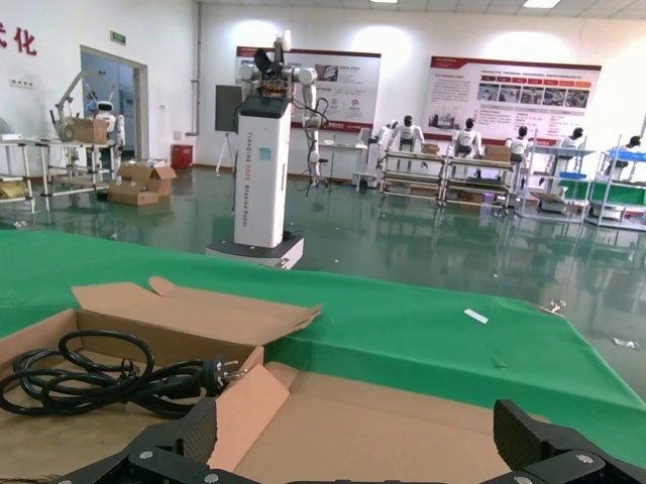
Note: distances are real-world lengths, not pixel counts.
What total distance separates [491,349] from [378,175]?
19.276 feet

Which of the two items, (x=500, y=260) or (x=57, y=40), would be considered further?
(x=57, y=40)

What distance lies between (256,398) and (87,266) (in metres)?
0.551

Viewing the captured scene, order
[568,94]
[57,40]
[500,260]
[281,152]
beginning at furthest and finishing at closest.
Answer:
[568,94], [57,40], [500,260], [281,152]

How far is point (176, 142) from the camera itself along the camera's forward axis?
6.786 m

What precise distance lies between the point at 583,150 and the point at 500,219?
1549mm

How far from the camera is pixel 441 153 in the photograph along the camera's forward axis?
241.14 inches

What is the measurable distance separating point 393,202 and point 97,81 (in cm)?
443.9

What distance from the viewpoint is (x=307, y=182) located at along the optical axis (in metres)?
6.425

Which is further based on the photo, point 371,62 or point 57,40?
point 371,62

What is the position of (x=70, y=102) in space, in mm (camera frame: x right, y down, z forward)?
(-3232, -1803, 4956)

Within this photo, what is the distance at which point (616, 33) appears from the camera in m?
5.591

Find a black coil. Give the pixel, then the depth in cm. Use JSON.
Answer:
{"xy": [92, 378], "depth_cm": 38.2}

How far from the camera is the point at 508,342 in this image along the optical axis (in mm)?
580

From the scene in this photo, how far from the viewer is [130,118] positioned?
611.6 cm

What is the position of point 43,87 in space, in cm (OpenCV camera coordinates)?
(-340.8, -190.7, 473.5)

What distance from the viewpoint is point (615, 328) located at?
250.4 cm

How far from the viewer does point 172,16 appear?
20.612 feet
